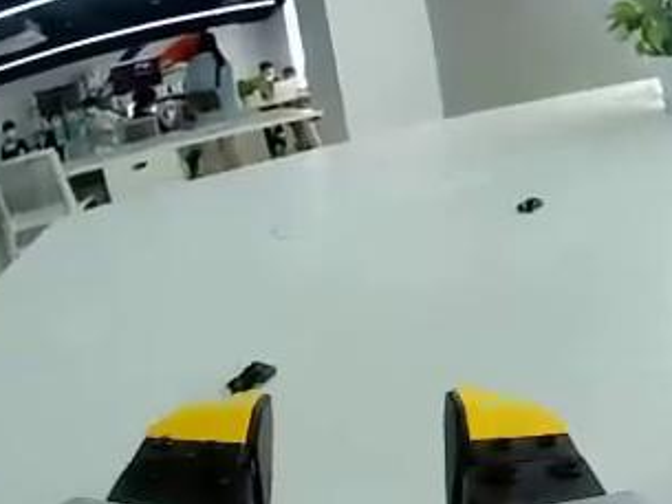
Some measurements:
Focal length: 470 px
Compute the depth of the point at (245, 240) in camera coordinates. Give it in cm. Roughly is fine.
61 cm
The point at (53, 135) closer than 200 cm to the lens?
no
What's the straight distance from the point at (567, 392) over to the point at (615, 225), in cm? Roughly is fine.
25 cm
